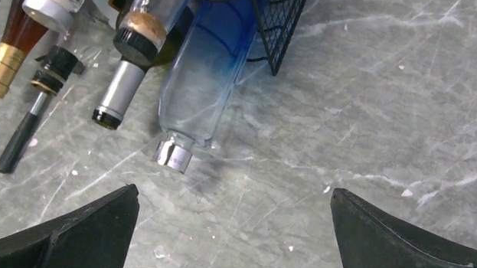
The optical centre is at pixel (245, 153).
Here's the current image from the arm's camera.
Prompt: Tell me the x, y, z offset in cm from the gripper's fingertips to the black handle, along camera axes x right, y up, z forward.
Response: -28.0, 2.4, 26.0

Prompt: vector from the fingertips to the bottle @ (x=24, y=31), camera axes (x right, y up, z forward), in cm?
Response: -26.6, 16.8, 25.4

